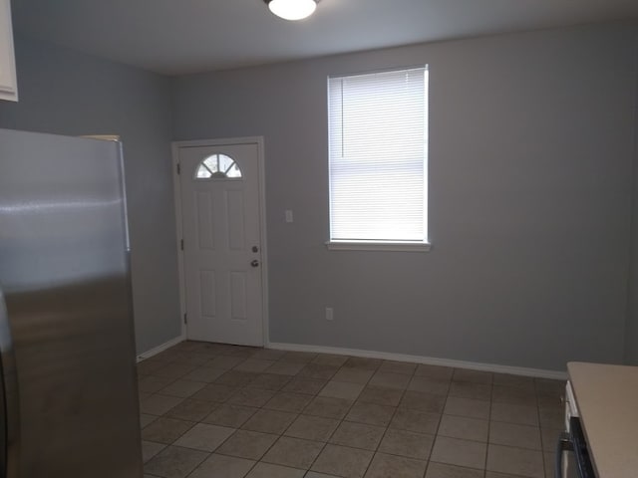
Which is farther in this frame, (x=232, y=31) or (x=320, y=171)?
(x=320, y=171)

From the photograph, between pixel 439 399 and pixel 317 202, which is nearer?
pixel 439 399

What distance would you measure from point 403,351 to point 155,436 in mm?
2134

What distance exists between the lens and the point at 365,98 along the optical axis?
3.98 meters

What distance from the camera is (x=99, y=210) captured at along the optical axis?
1.71 m

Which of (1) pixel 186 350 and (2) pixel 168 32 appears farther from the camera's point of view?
(1) pixel 186 350

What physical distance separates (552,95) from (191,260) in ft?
11.6

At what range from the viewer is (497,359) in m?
3.79

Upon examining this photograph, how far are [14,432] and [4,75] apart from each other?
1.30 meters

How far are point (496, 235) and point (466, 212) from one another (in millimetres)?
298

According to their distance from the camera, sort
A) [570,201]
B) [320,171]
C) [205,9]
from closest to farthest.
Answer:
1. [205,9]
2. [570,201]
3. [320,171]

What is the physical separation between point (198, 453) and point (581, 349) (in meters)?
2.86

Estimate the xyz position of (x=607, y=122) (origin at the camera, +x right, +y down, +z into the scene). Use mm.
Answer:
(2079, -836, 3346)

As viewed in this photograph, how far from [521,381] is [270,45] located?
328 cm

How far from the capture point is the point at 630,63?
128 inches

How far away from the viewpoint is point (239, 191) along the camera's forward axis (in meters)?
4.45

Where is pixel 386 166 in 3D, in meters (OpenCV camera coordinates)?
(0.58, -0.62, 3.98)

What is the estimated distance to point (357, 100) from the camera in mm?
4012

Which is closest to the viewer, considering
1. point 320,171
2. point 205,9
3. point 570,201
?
point 205,9

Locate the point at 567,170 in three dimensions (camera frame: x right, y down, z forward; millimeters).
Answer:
(1853, -509, 3461)

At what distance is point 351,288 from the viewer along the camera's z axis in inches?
164

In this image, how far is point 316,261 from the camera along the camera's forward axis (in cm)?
425

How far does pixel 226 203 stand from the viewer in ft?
14.8
